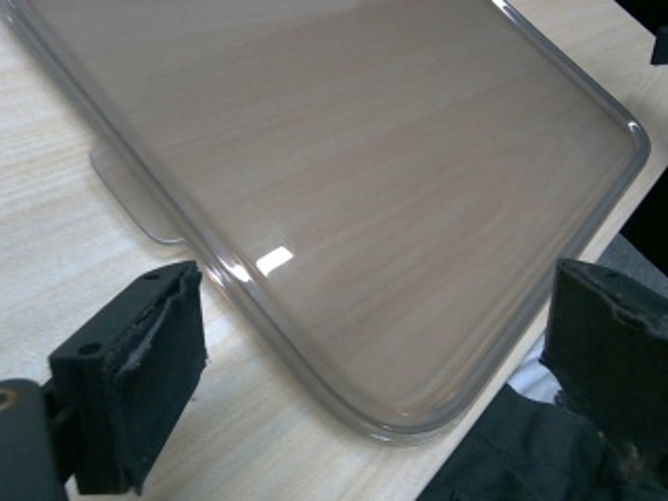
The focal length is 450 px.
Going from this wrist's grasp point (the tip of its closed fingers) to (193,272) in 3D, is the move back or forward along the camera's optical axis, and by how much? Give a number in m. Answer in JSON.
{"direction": "back", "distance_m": 0.021}

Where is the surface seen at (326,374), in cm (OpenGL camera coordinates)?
(-0.2, -3.9, -14.4)

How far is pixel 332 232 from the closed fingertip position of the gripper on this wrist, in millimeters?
63

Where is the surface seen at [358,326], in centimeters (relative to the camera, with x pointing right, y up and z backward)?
(0.8, -2.6, -15.7)

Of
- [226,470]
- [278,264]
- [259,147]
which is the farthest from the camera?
[259,147]

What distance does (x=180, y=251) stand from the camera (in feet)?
0.481

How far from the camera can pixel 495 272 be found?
197mm

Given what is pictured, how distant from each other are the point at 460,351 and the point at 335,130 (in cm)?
10.9

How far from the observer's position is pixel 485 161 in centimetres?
23.8

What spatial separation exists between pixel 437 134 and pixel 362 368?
0.137 metres

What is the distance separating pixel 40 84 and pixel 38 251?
67 mm

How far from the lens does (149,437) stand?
72mm

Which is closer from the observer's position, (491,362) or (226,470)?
(226,470)

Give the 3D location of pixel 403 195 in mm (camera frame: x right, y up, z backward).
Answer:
(31, 24, -200)

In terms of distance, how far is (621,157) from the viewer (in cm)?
30.3

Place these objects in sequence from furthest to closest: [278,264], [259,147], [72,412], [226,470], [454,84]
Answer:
[454,84], [259,147], [278,264], [226,470], [72,412]

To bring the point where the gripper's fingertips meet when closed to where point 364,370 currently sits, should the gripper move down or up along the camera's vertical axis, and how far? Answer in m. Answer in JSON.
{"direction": "down", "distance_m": 0.032}

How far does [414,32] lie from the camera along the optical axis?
0.281m

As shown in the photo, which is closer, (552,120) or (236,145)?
(236,145)

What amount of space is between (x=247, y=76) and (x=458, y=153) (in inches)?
4.35

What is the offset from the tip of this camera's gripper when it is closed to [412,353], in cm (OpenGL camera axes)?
(1.6, -2.9, -4.7)

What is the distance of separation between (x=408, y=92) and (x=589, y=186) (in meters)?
0.124

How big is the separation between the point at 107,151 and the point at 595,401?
157mm

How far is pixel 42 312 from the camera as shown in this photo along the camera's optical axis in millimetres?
123

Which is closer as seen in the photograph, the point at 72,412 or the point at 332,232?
the point at 72,412

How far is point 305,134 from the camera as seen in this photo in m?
0.196

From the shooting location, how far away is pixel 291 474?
12.5 cm
